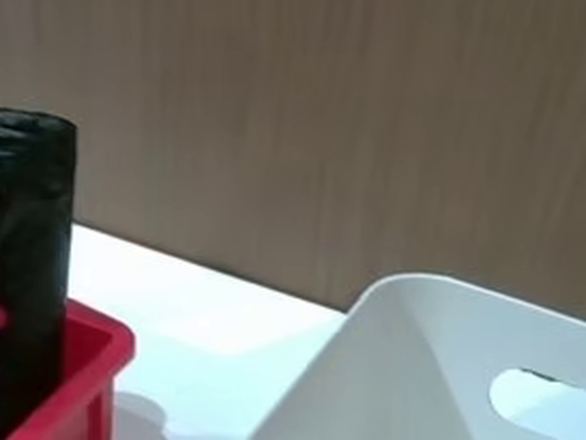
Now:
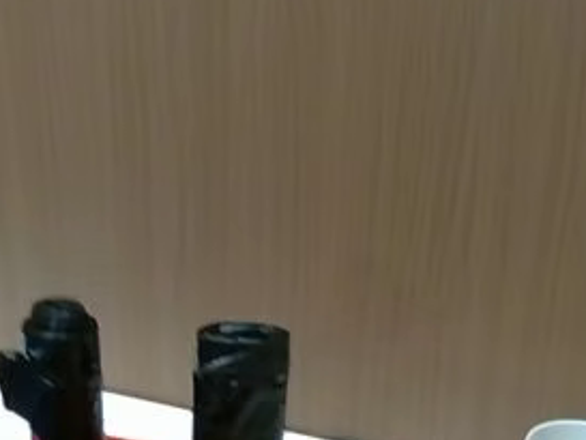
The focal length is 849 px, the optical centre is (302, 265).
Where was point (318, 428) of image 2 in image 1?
[191, 248]
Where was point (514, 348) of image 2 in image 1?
[411, 179]
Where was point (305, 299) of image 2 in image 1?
[178, 96]
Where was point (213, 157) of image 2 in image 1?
out of view
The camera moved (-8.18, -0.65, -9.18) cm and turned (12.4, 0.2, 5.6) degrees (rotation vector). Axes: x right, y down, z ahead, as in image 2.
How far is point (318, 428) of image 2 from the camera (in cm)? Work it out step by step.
Same point in image 1: (191, 248)
Lens distortion: small
Without the rotation = (191, 248) rotated by (-12.4, -0.2, -5.6) degrees = (194, 445)
Disparity in x = 194 − 318 = -124 px
Pixels from centre = 194 − 302 = -108 px
Depth = (focal length × move right − pixels from centre × move ahead) ÷ disparity = (849 × (-8.18) − (-108) × (-9.18)) ÷ (-124) = (-6944.82 − 991.44) ÷ (-124) = -7936.26 ÷ (-124) = 64.0 cm
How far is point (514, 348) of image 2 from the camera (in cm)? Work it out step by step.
Same point in image 1: (411, 179)
Lens distortion: small
Without the rotation = (411, 179) rotated by (-12.4, -0.2, -5.6) degrees = (408, 353)
Disparity in x = 408 − 514 = -106 px
Pixels from centre = 408 − 302 = 106 px
Depth = (focal length × move right − pixels from centre × move ahead) ÷ disparity = (849 × (-8.18) − 106 × (-9.18)) ÷ (-106) = (-6944.82 − (-973.08)) ÷ (-106) = -5971.74 ÷ (-106) = 56.3 cm
